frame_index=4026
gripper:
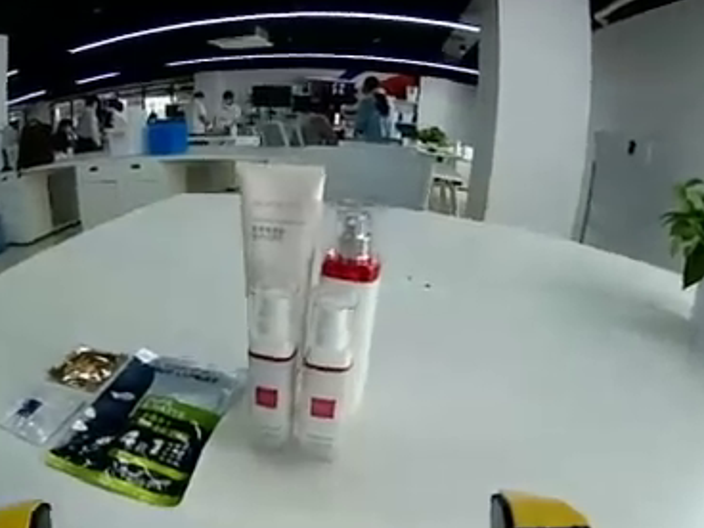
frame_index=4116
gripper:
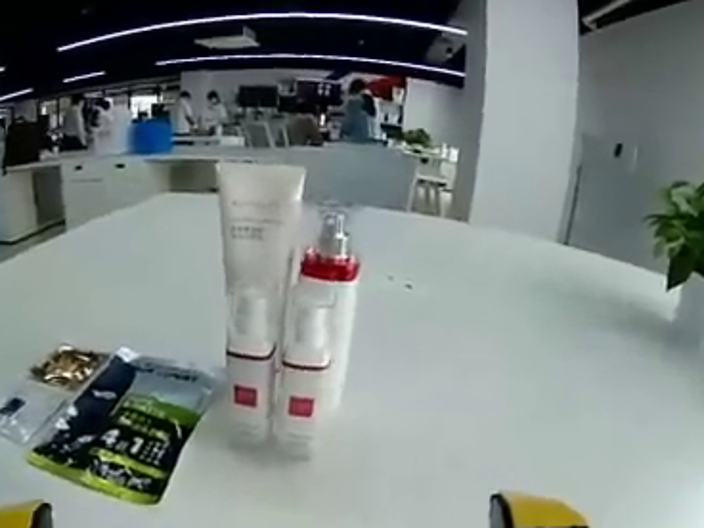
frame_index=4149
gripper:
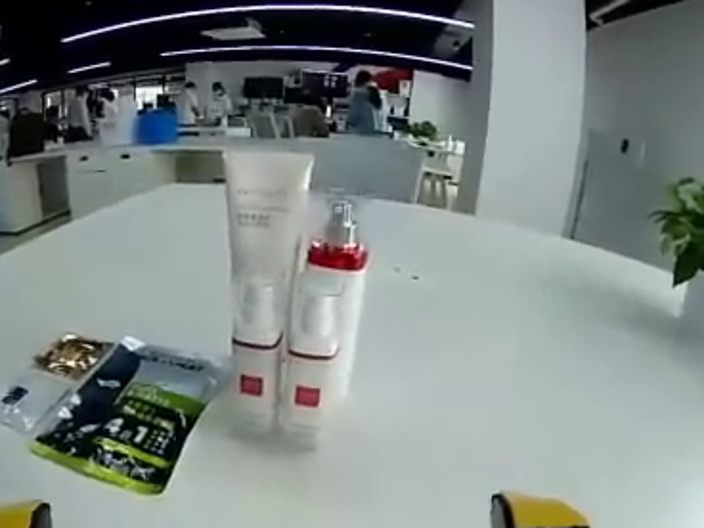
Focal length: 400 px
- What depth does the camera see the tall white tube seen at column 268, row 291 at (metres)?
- I'd say 0.2 m.
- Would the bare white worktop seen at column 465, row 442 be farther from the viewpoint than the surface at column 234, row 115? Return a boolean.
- false
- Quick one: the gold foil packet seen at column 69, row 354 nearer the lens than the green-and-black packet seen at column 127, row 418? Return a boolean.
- false
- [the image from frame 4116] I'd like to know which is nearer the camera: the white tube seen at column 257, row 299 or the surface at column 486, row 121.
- The nearer one is the white tube seen at column 257, row 299.
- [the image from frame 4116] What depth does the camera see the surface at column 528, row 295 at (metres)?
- About 0.6 m.
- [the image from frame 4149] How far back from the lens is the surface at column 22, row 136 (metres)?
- That's 2.5 m.
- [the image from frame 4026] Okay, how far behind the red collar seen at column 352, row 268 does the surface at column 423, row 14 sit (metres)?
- The surface at column 423, row 14 is 3.8 m farther back.
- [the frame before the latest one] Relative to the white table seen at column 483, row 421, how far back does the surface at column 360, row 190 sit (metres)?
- by 1.0 m
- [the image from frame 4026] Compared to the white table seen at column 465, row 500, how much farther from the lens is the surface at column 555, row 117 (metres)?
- 2.1 m farther.
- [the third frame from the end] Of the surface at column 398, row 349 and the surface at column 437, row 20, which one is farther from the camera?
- The surface at column 437, row 20 sits farther back.
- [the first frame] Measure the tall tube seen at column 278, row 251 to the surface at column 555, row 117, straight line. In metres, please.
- Just about 2.7 m.
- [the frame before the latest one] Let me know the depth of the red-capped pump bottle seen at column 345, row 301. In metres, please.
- 0.3 m, roughly.
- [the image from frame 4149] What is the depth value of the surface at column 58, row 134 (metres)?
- Around 3.3 m.
